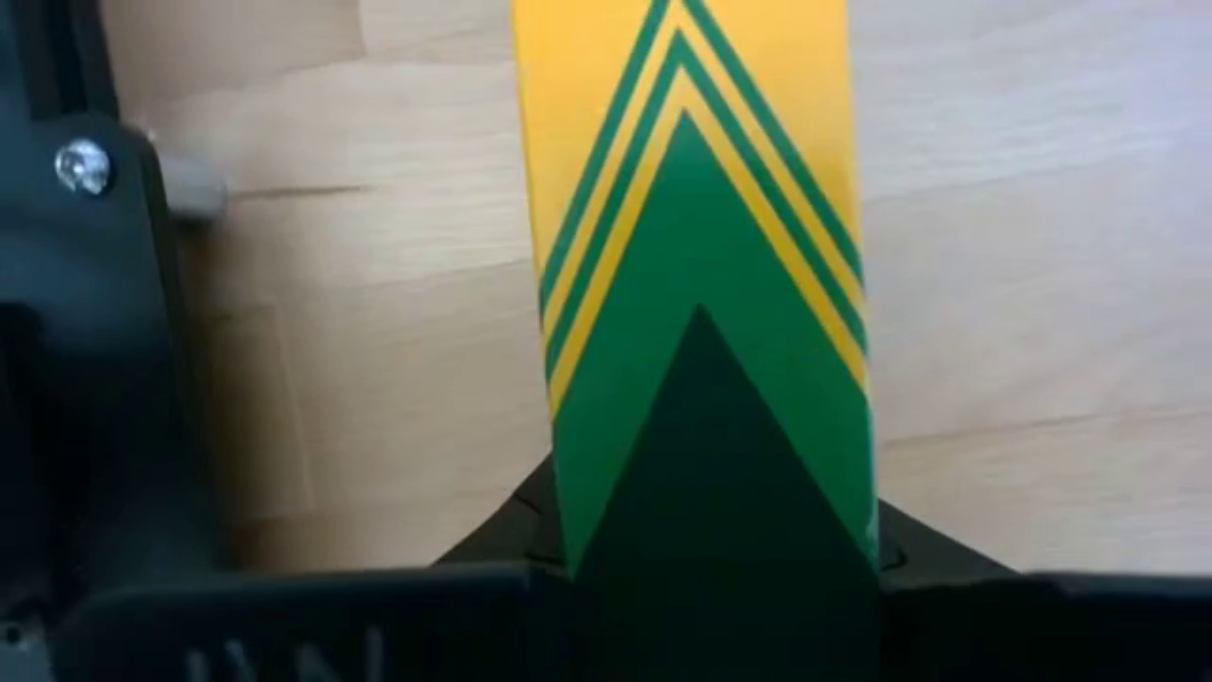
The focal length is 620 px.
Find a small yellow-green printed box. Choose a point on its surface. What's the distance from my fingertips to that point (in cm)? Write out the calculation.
Where the fingertips would meet: at (668, 455), depth ~ 11.0 cm
Small yellow-green printed box: at (690, 226), depth ~ 5.4 cm
Forward = object depth - fingertip depth = 5.4 - 11.0 = -5.6 cm
Right of the fingertips ~ -0.3 cm
Down from the fingertips ~ -3.0 cm
Total distance = sqrt(forward**2 + right**2 + down**2) = sqrt((-5.6)**2 + (-0.3)**2 + (-3.0)**2) = 6.4 cm
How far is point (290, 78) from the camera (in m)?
0.135
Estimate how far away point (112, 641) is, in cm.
3.7
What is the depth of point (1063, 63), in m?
0.113
